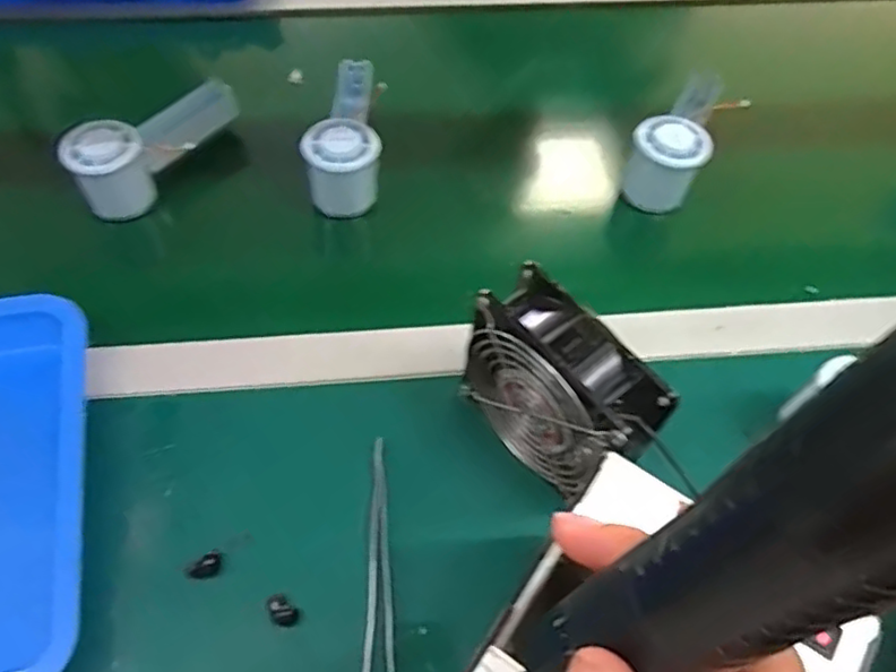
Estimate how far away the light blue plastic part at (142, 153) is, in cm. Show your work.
Edge pixels: (61, 165), (239, 106)
Physical span ≈ 15.3 cm
Span in pixels = sqrt((239 - 61)^2 + (165 - 106)^2) = 188 px
Focal length ≈ 710 px
Depth = focal length * physical span / span in pixels = 710 * 15.3 / 188 = 57.8 cm
